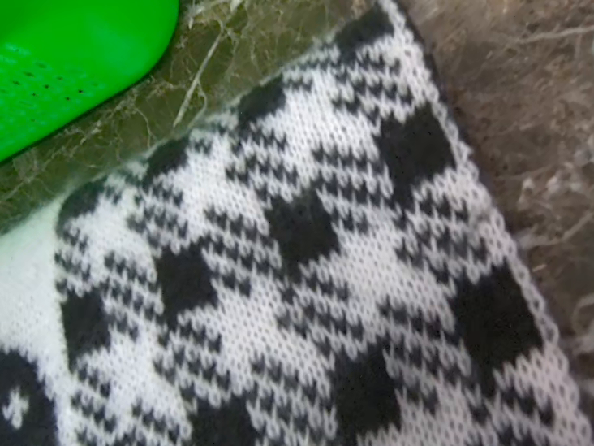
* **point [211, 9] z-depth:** 10.5 in
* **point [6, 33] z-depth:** 8.7 in
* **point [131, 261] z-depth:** 7.1 in
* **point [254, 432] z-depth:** 5.7 in
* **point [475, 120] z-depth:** 6.9 in
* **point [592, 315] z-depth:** 5.6 in
